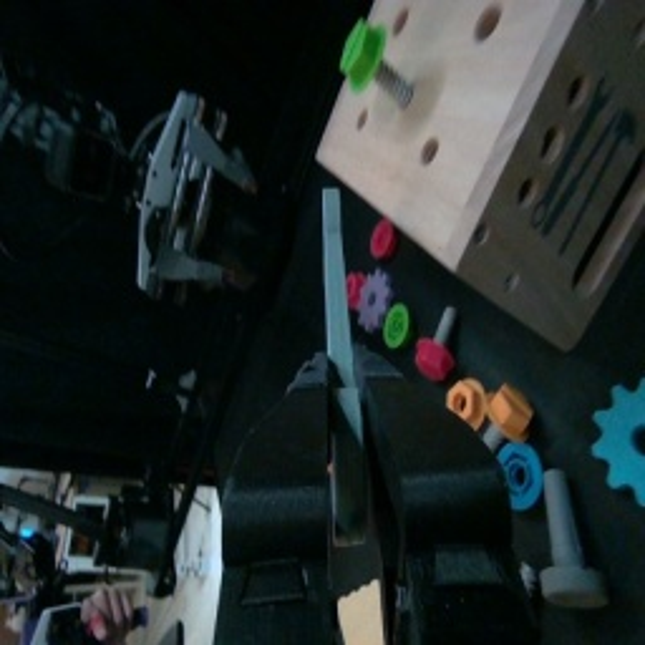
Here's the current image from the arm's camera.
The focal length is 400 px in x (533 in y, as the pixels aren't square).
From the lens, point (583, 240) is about 228 mm away.
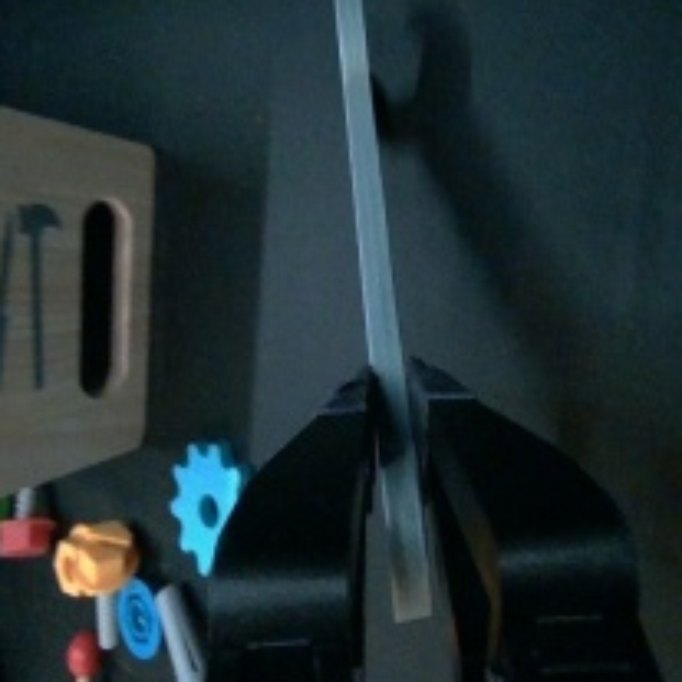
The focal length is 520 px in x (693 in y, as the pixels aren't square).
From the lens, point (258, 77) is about 234 mm away.
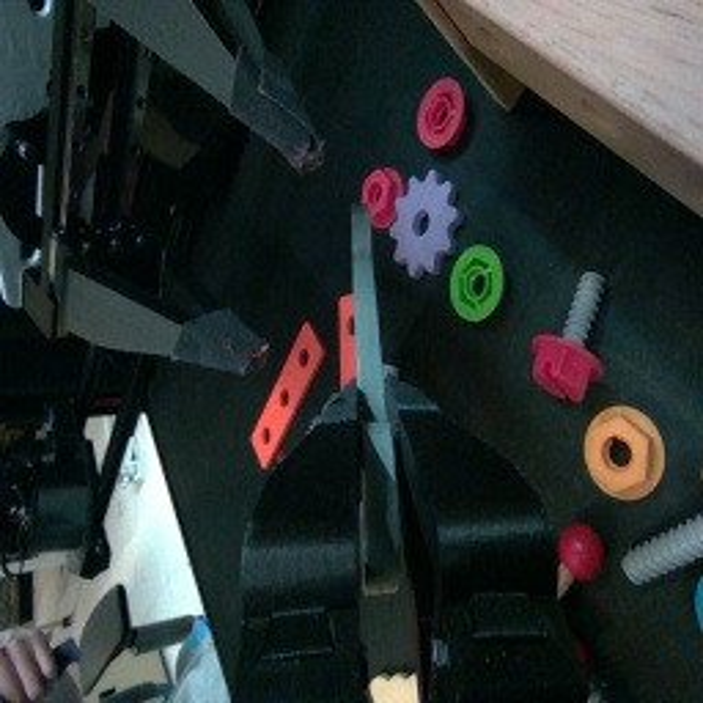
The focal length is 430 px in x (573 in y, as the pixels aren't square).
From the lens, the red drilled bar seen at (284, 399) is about 383 mm away.
